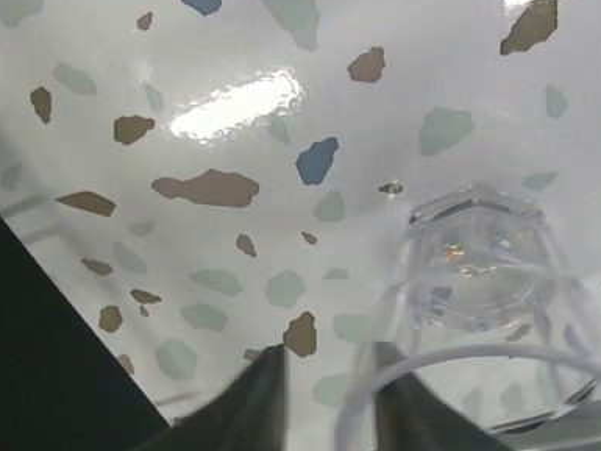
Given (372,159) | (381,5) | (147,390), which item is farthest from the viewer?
(147,390)

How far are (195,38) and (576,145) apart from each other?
0.323ft

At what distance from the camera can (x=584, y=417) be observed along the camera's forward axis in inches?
8.01

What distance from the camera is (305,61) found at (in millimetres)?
155

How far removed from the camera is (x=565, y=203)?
0.532 ft

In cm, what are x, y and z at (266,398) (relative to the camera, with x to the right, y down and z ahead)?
(-0.6, 3.0, 10.5)

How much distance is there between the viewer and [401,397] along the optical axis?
0.343 feet

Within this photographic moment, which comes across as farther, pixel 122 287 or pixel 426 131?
pixel 122 287

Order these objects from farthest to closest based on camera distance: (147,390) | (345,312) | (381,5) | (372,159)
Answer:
(147,390) > (345,312) > (372,159) > (381,5)

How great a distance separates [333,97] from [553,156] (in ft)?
0.191

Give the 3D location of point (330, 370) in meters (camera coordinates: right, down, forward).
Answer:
(0.010, 0.051, 0.212)

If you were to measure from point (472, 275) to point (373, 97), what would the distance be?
58mm

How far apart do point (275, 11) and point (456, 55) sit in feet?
0.144

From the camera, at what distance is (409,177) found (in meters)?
0.167

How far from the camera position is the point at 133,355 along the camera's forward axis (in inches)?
8.81

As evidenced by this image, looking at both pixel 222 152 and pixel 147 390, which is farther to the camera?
pixel 147 390

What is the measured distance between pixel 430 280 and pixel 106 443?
0.107 meters

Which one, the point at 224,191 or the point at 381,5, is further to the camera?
the point at 224,191

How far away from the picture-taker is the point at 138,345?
221mm

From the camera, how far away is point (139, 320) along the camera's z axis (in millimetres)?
214

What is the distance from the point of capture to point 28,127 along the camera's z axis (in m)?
0.179

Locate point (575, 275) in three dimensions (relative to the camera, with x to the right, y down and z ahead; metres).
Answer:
(0.080, 0.014, 0.173)

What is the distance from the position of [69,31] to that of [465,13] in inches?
3.83
